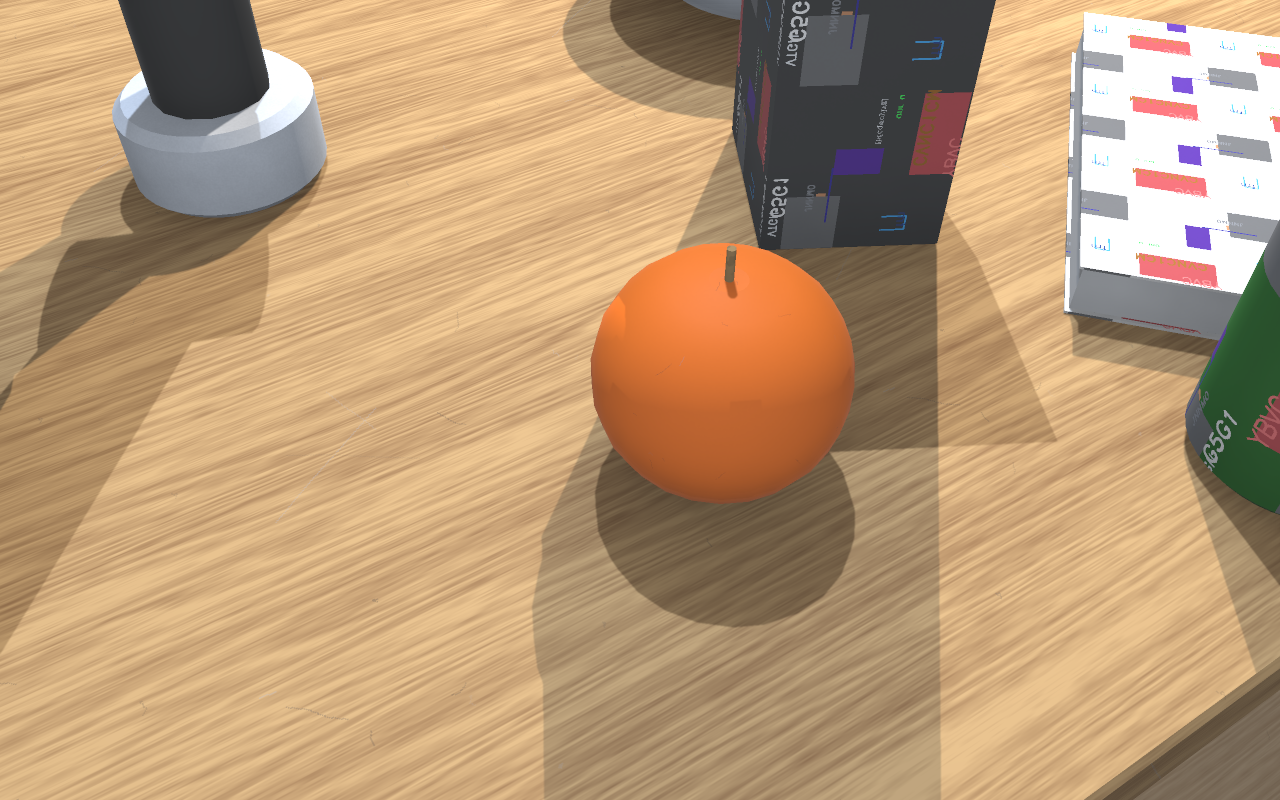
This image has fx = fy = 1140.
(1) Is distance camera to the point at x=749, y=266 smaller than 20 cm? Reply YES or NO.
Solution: NO
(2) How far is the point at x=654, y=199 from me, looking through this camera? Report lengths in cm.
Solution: Along the camera's viewing axis, the point at x=654, y=199 is 43.6 cm out.
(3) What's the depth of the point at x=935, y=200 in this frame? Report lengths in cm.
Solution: The depth of the point at x=935, y=200 is 40.3 cm.
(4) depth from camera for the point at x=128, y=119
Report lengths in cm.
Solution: The point at x=128, y=119 sits 40.9 cm from the camera.
